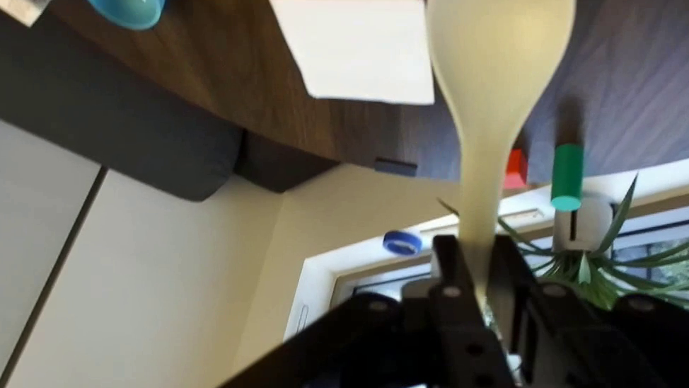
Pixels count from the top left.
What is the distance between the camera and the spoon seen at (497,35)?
The spoon seen at (497,35) sits 0.145 meters from the camera.
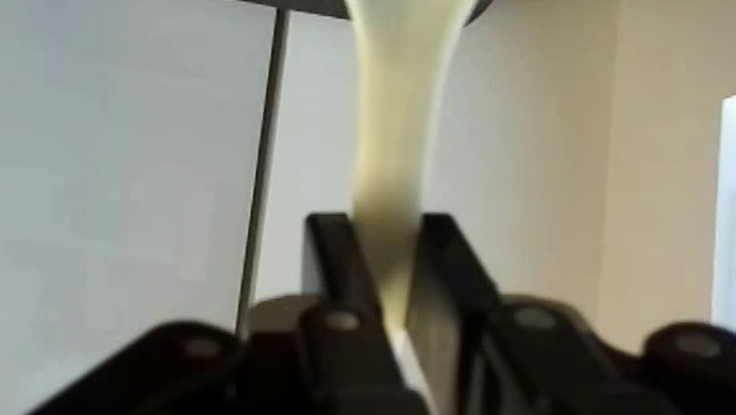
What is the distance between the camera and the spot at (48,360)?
The spot at (48,360) sits 1.466 meters from the camera.
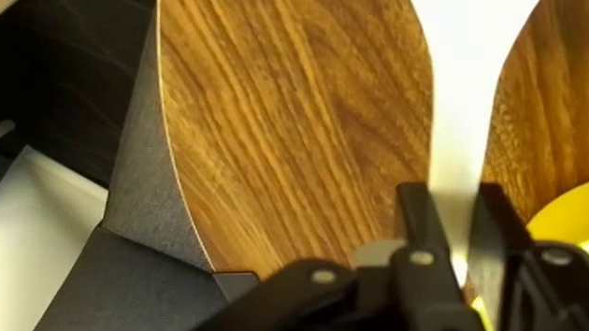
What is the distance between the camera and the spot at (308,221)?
The spot at (308,221) sits 0.358 meters from the camera.
